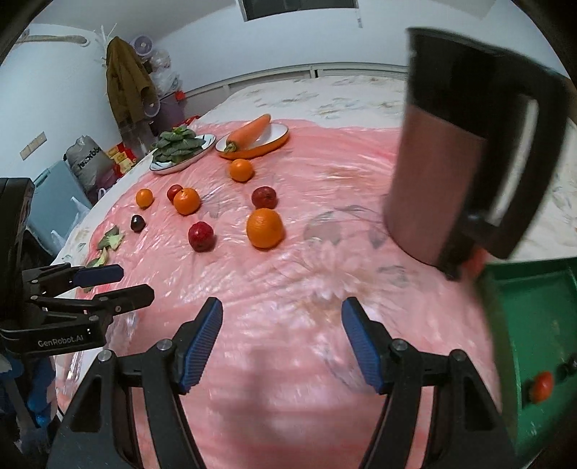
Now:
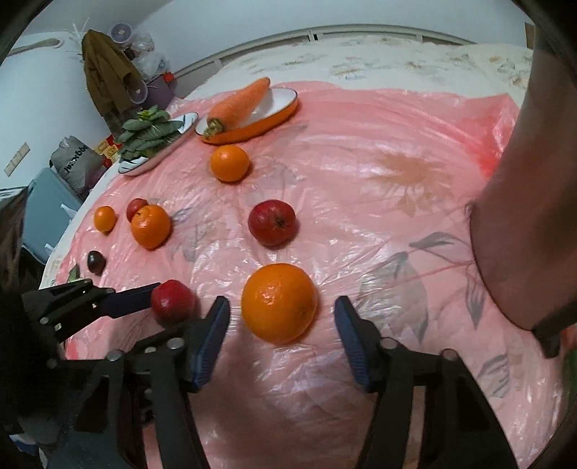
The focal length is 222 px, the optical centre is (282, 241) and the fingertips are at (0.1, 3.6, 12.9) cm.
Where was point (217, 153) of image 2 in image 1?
[235, 163]
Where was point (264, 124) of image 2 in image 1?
[264, 148]
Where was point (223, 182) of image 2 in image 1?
[236, 180]
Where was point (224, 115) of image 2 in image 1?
[238, 140]
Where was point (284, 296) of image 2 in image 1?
[267, 221]
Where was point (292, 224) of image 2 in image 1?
[275, 199]
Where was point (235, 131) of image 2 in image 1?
[245, 151]
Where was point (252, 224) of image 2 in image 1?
[253, 197]
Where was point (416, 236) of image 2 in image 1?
[341, 205]
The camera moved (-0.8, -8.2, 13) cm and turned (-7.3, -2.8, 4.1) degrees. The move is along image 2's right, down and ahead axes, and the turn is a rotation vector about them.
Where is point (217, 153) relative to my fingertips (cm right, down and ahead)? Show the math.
Same point in image 1: (235, 163)
Lens distortion: small
Without the rotation = (235, 163) rotated by (7.3, 2.8, -4.1) degrees = (237, 134)
Shift in x = 237 - 217 = 20 px
Pixels from centre = 237 - 282 = -45 px
Depth = (focal length * move right - pixels from centre * move ahead) / shift = (222 * (-0.8) - (-45) * 13) / 20 = (-177.6 - (-585)) / 20 = 407.4 / 20 = 20.4 cm
Right of the camera ≈ -6.5 cm
Down from the camera ≈ -8.9 cm
Offset = (right, down, depth) - fingertips = (-6.5, -8.9, 20.4) - (0.1, 3.6, 12.9) = (-6.6, -12.5, 7.5) cm
Between the fingers? no
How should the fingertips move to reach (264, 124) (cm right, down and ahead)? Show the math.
Same point in image 1: (264, 148)
Lens distortion: too large to triangulate
Depth ≈ 25.8 cm
Right of the camera ≈ -2.3 cm
Down from the camera ≈ -15.2 cm
Offset = (right, down, depth) - fingertips = (-2.3, -15.2, 25.8) - (0.1, 3.6, 12.9) = (-2.4, -18.8, 12.9) cm
Between the fingers? no
